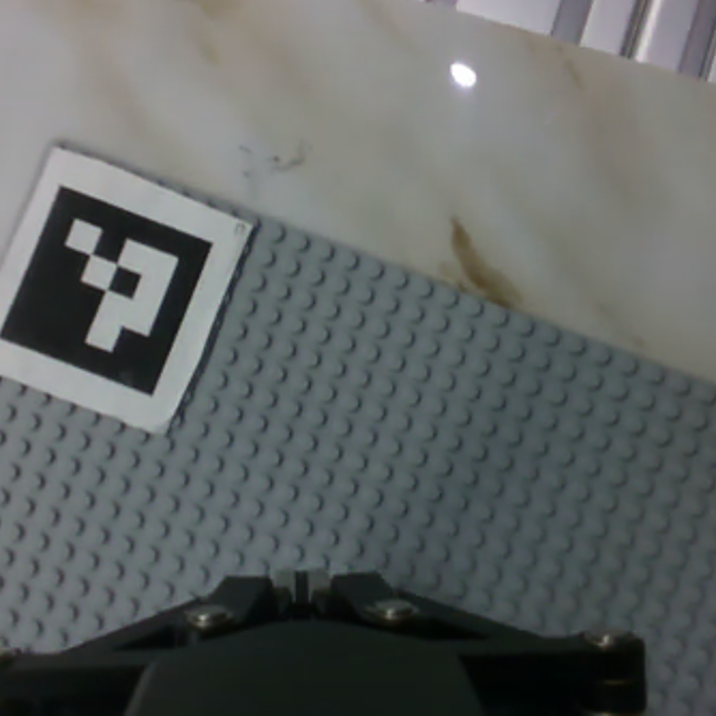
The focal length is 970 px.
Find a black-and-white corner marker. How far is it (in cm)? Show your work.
Pixel: (125, 254)
Endpoints: (66, 397), (151, 184)
Span in the image = √((151 - 66)² + (397 - 184)²) = 229 px
Physical span ≈ 6.9 cm
Depth = focal length × physical span / span in the image = 970 × 6.9 / 229 = 29.2 cm
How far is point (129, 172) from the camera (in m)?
0.30
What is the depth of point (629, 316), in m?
0.29
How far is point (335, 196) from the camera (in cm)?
29.4
